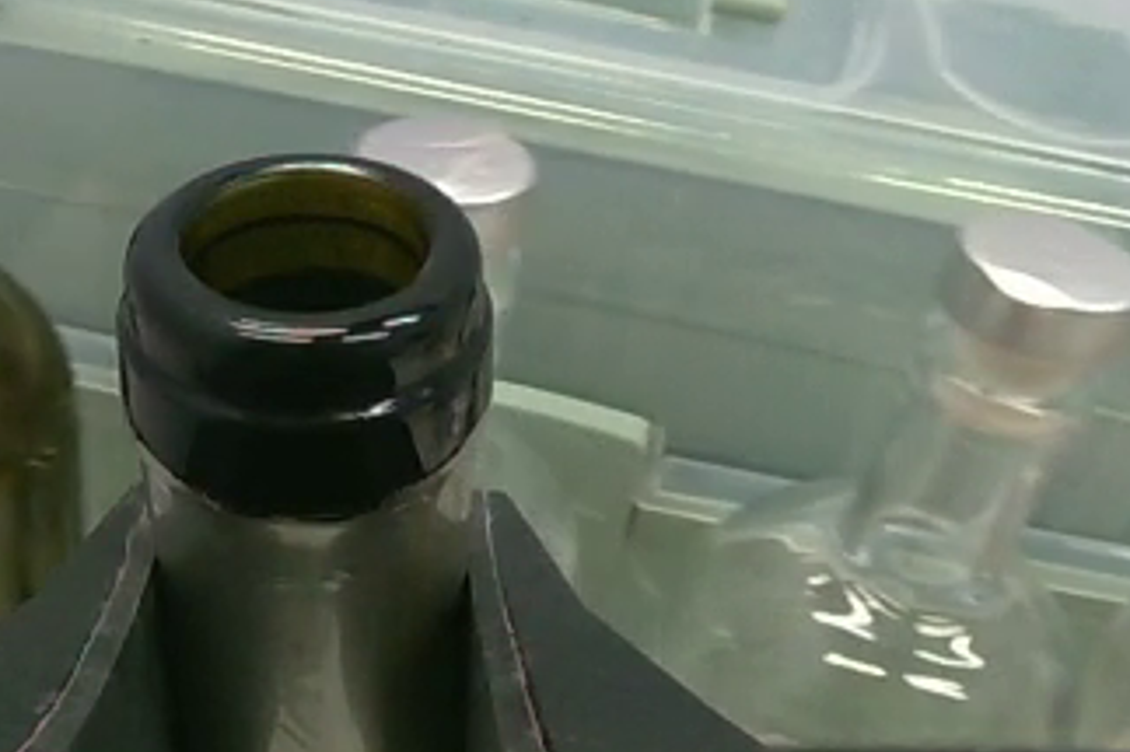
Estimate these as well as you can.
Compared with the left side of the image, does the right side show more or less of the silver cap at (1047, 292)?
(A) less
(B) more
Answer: B
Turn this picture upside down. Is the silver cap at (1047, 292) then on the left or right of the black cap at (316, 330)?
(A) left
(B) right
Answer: A
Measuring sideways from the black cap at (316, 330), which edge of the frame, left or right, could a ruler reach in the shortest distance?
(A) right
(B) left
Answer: B
